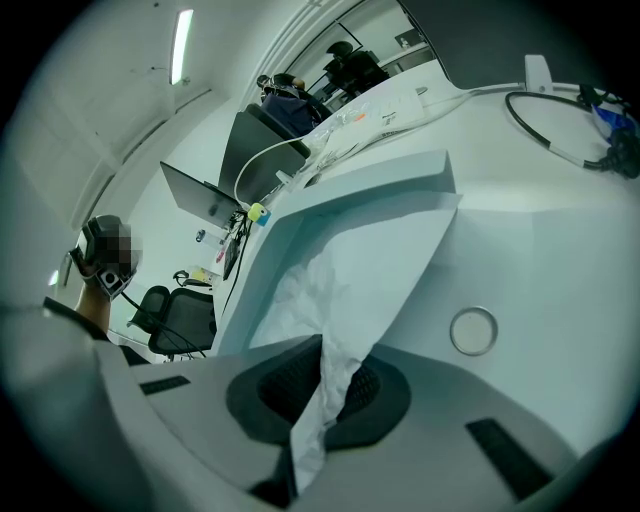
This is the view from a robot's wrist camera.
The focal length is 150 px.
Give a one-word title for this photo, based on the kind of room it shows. Office
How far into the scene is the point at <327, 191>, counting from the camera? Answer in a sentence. It's roughly 5.0 inches from the lens.
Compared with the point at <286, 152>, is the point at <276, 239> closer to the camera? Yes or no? yes
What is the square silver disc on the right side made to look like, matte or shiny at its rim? The disc isn't square; it is round, with a shiny rim.
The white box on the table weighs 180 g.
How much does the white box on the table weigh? 180 g
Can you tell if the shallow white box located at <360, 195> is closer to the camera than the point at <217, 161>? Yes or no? yes
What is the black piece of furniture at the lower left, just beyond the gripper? It is a black office chair.
